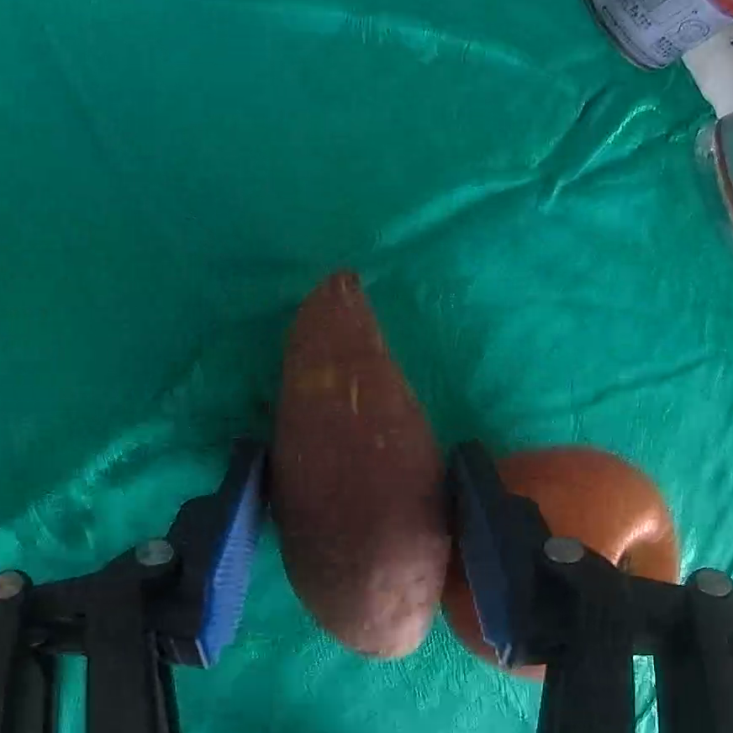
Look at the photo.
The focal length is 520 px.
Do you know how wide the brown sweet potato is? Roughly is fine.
About 4 centimeters across.

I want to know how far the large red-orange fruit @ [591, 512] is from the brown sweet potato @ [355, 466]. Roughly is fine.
Just about 6 centimeters.

